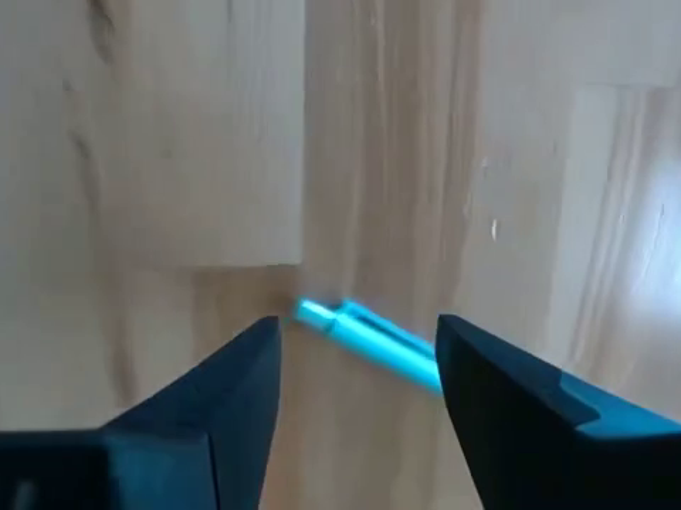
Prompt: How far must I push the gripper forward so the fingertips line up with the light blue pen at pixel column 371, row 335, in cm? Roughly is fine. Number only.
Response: 3

